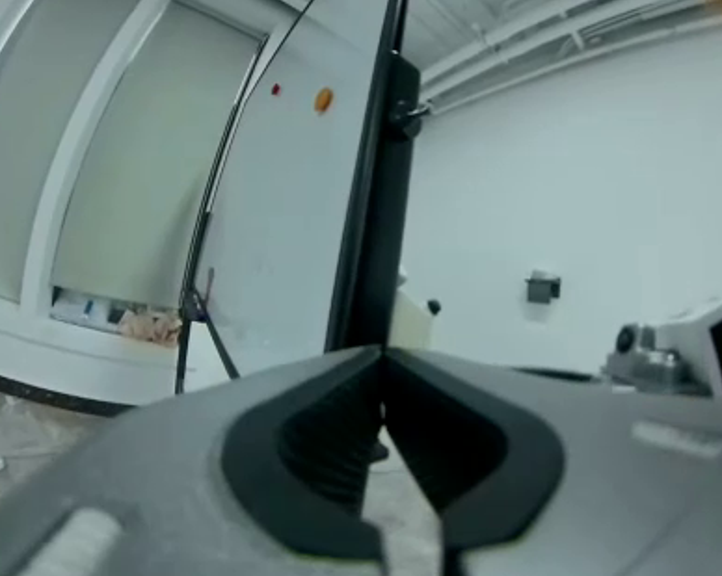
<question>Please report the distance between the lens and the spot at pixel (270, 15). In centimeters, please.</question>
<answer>122.7</answer>
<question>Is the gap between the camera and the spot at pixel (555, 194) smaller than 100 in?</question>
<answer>yes</answer>
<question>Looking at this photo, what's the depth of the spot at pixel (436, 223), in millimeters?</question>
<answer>1985</answer>
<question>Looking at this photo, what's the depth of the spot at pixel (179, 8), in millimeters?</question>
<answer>1035</answer>
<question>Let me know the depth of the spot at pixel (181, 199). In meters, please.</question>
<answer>1.308</answer>
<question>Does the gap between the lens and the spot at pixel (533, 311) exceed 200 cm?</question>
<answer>no</answer>
